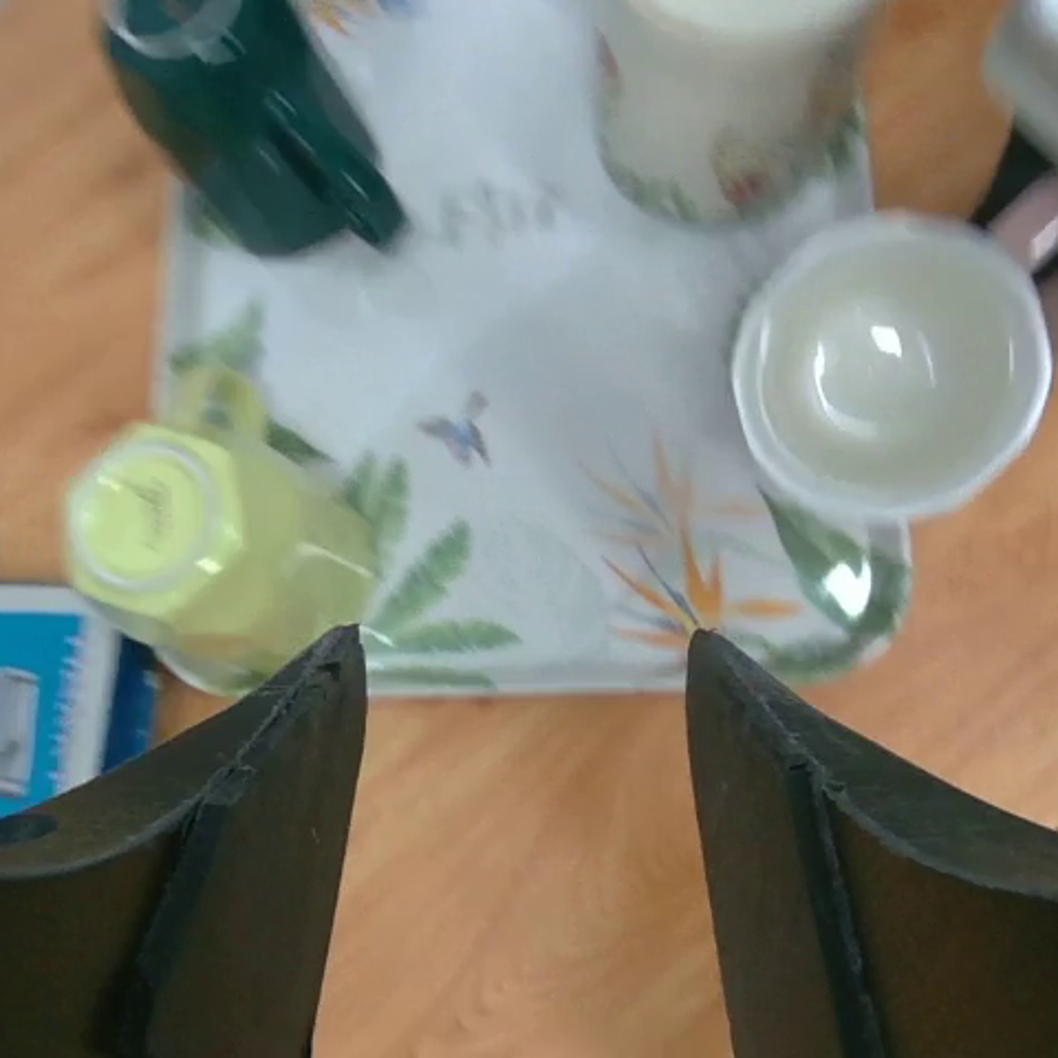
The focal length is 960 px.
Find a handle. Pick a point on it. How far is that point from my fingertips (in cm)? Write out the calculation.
Where the fingertips would meet: pixel (523, 650), depth ≈ 14.9 cm
Handle: pixel (338, 170), depth ≈ 36.6 cm
Forward = object depth - fingertip depth = 36.6 - 14.9 = 21.7 cm
Right of the fingertips ≈ -7.3 cm
Down from the fingertips ≈ -15.9 cm
Total distance = sqrt(forward^2 + right^2 + down^2) = sqrt(21.7^2 + (-7.3)^2 + (-15.9)^2) = 27.9 cm
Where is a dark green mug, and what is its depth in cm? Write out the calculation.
Location: (239, 104)
Edge pixels: (174, 166), (329, 73)
Size in pixels = sqrt((329 - 174)^2 + (166 - 73)^2) = 181 px
Real size ≈ 7.0 cm
Depth = focal length * real size / size in pixels = 960 * 7.0 / 181 = 37.1 cm
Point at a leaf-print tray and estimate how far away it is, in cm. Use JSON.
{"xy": [492, 375], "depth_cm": 40.9}
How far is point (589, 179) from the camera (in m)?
0.424
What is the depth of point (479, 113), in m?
0.437
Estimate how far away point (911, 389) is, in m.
0.289
